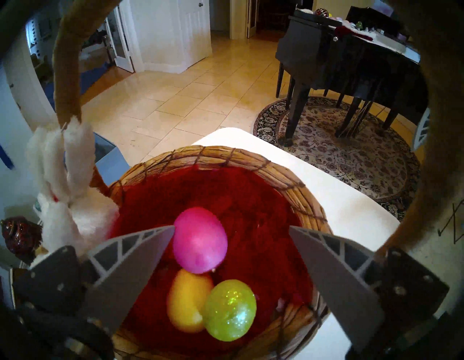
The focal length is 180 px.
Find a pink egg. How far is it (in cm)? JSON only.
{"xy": [200, 238], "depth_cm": 13.1}
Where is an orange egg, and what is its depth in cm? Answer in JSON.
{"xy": [190, 289], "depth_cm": 12.3}
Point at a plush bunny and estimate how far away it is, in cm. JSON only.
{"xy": [78, 216], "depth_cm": 9.9}
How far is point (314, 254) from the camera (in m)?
0.084
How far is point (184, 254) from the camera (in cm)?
12.9
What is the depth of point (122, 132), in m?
1.688
